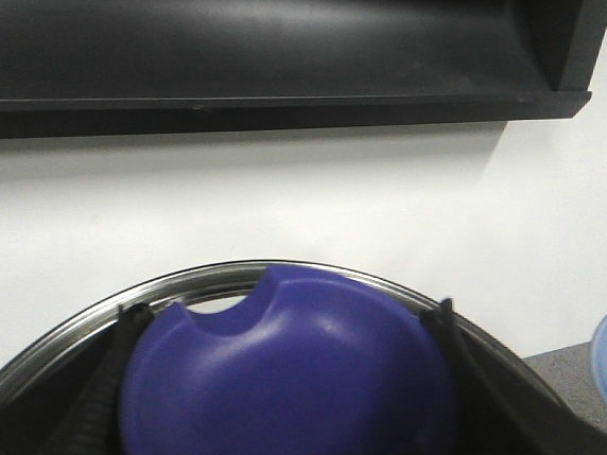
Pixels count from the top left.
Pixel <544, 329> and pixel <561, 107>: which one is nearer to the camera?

Pixel <561, 107>.

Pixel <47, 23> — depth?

0.273m.

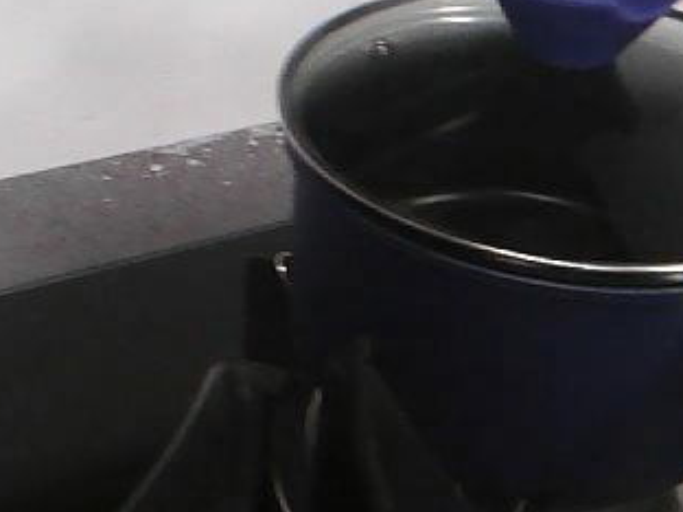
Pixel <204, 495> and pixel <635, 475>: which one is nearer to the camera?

Pixel <204, 495>.

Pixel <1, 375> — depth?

0.434m.

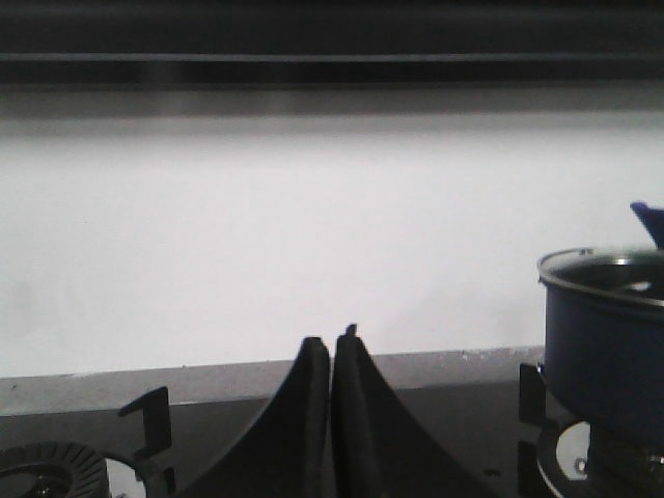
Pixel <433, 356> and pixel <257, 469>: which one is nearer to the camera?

Pixel <257, 469>.

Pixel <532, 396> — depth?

0.409m.

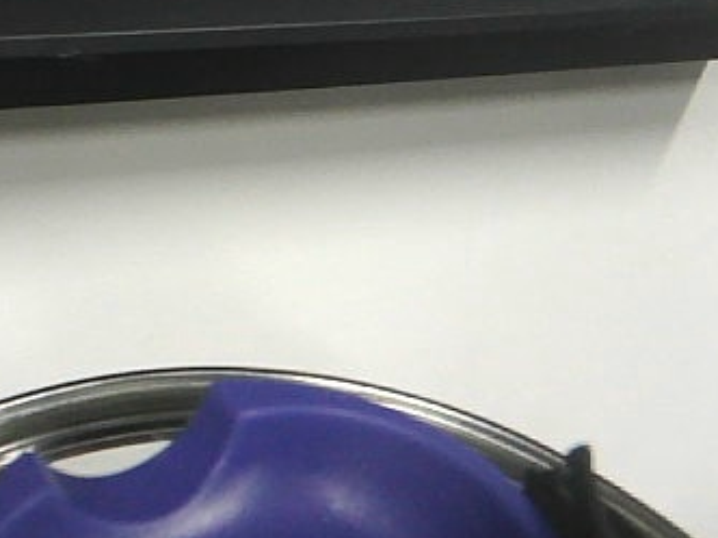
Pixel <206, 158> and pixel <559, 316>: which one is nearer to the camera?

Pixel <206, 158>.

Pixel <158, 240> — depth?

0.408m.

